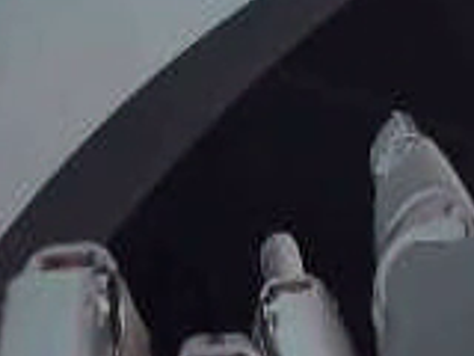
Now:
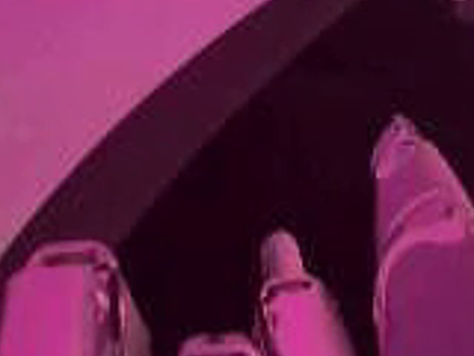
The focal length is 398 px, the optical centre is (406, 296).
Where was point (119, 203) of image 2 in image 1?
[111, 198]
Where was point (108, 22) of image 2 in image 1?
[98, 14]
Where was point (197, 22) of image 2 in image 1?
[187, 16]
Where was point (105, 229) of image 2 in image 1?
[99, 228]
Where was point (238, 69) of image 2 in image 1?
[230, 65]
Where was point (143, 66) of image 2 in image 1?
[134, 60]
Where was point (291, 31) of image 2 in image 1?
[284, 27]
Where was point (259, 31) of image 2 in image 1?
[251, 27]
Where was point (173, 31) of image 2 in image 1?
[163, 25]
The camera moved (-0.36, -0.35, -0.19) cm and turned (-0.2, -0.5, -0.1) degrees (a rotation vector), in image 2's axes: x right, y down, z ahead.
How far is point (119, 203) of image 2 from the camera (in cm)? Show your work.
Same point in image 1: (111, 198)
Lens distortion: too large to triangulate
Estimated depth: about 24.0 cm
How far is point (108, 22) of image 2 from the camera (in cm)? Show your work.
Same point in image 1: (98, 14)
Lens distortion: too large to triangulate
Estimated depth: about 13.7 cm
